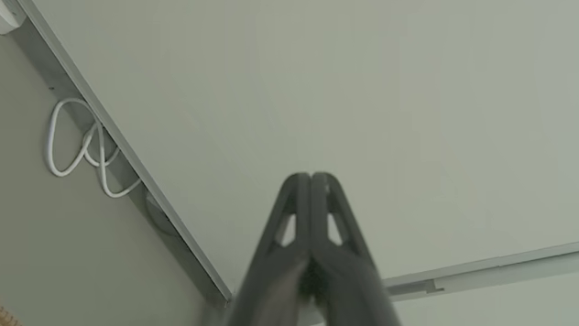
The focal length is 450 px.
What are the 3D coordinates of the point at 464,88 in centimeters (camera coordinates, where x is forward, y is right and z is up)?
(64.7, 26.0, 11.2)

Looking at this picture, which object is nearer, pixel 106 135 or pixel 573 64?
pixel 573 64

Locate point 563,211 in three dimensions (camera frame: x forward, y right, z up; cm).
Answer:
(75.1, 48.2, -8.4)

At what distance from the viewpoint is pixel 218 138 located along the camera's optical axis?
0.75 meters

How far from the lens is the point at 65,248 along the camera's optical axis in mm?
702

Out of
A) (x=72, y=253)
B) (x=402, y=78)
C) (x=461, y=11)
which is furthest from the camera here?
(x=72, y=253)

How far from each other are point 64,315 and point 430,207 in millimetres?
601

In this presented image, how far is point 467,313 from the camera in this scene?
0.93 metres

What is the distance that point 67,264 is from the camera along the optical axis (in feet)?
2.29

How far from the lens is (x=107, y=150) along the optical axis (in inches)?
32.91

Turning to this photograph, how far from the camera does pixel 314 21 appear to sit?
24.36 inches

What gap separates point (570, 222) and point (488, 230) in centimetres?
14.2

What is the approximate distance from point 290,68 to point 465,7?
0.26 metres

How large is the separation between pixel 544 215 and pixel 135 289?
73.6cm

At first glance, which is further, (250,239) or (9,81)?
(250,239)

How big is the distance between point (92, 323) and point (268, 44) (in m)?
0.50

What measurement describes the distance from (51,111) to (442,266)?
0.75 m

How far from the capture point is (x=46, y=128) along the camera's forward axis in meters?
0.73

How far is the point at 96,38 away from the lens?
67.3 cm

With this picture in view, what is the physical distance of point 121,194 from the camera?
33.13 inches

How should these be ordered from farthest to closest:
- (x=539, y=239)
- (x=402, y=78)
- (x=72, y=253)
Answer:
(x=539, y=239) > (x=72, y=253) > (x=402, y=78)

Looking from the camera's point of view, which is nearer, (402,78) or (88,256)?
(402,78)

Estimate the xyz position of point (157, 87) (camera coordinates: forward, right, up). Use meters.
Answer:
(0.707, -0.203, 0.118)
